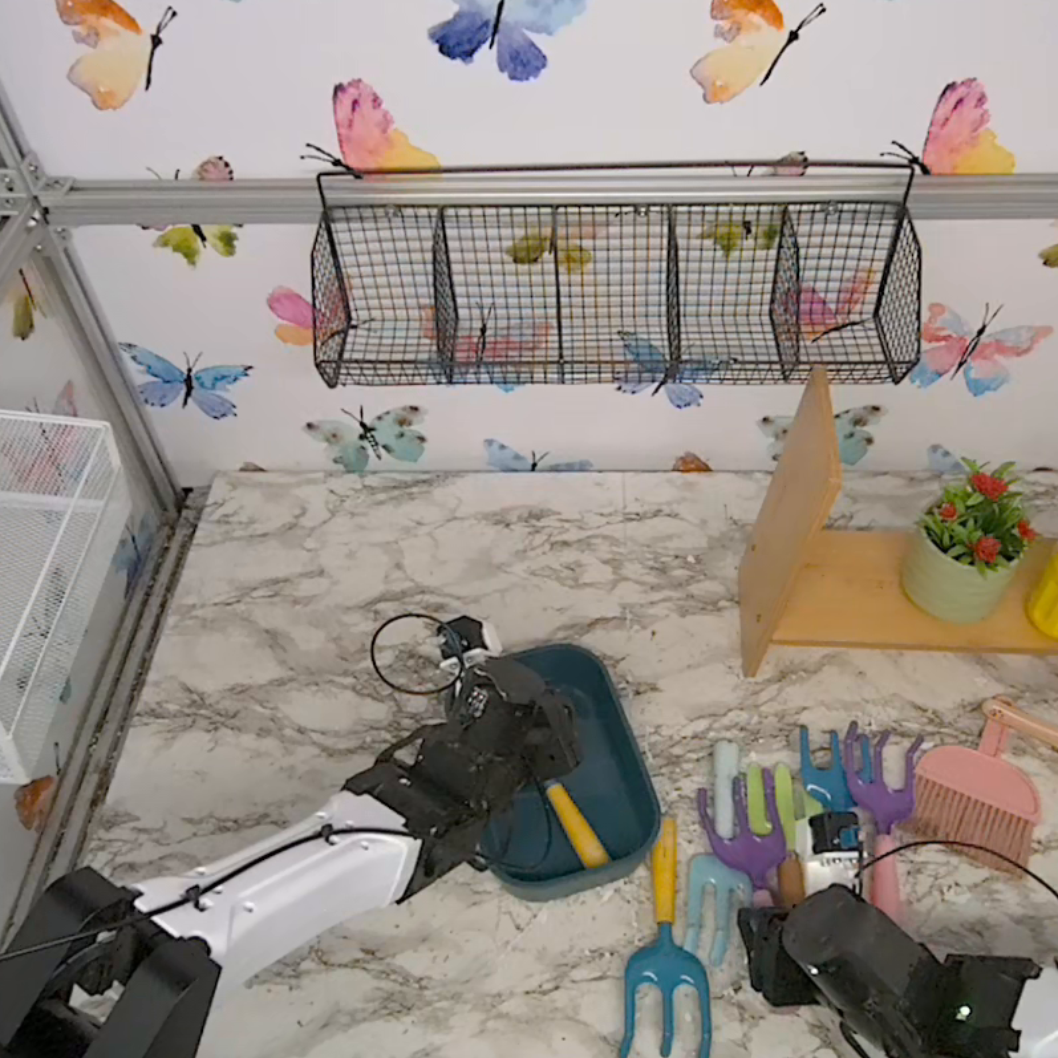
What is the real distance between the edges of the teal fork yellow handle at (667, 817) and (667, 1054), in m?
0.199
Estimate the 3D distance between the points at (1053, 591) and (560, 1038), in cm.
61.0
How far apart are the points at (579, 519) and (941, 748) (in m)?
0.485
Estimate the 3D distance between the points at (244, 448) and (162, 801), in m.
0.447
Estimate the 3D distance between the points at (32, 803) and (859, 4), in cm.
106.7
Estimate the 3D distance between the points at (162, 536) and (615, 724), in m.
0.663
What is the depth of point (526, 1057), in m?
0.829
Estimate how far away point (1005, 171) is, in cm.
96.6
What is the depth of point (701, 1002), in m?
0.840
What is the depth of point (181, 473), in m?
1.240
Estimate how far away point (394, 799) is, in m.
0.638
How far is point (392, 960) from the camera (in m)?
0.878
